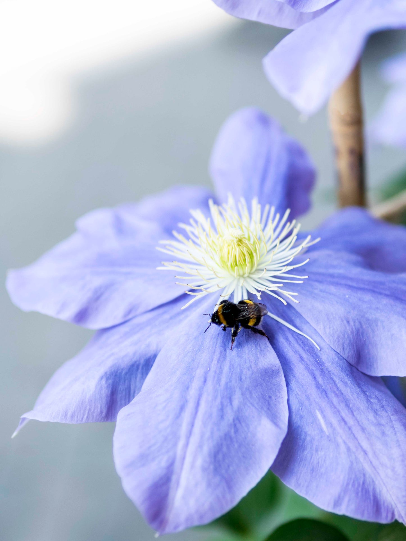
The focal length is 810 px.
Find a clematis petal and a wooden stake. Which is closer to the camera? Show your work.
Clematis petal: at (201, 426), depth ≈ 20.1 cm
Wooden stake: at (348, 140), depth ≈ 26.7 cm
Comparison: 20.1 < 26.7
Answer: clematis petal
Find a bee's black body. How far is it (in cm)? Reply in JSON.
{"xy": [239, 317], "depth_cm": 21.7}
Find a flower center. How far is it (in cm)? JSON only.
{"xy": [237, 253], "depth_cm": 23.6}
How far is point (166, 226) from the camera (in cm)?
26.6
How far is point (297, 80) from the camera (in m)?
0.203
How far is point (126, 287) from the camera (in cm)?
23.9
